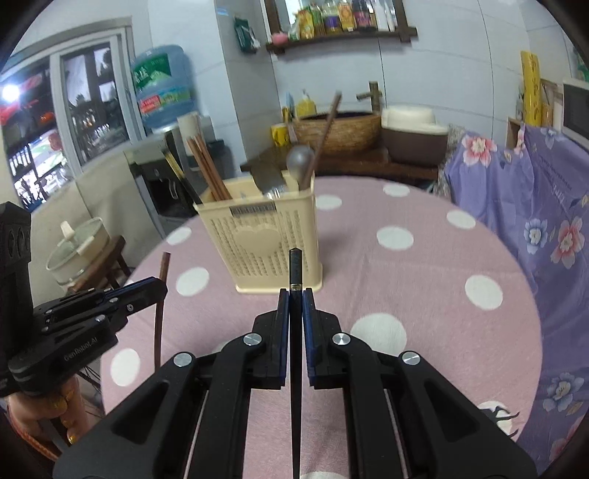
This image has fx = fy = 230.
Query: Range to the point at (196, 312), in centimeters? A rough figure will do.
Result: 31
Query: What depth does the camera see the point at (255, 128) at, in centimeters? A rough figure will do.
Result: 98
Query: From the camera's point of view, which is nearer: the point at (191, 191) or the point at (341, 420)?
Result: point at (341, 420)
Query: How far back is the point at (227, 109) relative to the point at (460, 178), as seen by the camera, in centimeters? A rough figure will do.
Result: 29
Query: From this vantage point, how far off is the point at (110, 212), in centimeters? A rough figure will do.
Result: 80
